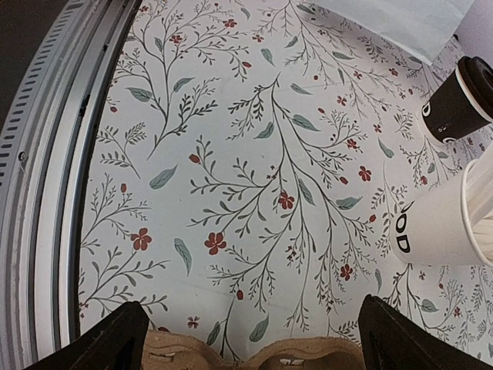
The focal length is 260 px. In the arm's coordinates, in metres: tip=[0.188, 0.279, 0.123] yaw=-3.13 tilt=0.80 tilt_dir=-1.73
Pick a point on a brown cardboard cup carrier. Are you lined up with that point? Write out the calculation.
Brown cardboard cup carrier: pixel (168, 351)
Going straight down, the gripper lands at: (227, 294)
Error right in the image ~ -0.043 m
Error up in the image ~ -0.037 m
Image right, in the arm's axes = (cos(yaw), sin(yaw)) = (cos(-3.13), sin(-3.13)) = (-1.000, -0.012)
Image up, in the arm's axes = (-sin(yaw), cos(yaw)) = (0.012, -1.000)
Move = error right * image right + error up * image up = -0.043 * (-1.000, -0.012) + (-0.037) * (0.012, -1.000) = (0.043, 0.038) m
New position = tip + move = (0.188, 0.279) + (0.043, 0.038) = (0.231, 0.317) m
Distance to move = sqrt(0.043**2 + 0.038**2) = 0.057 m
Lined up (within 0.02 m)? 0.057 >= 0.02, so no
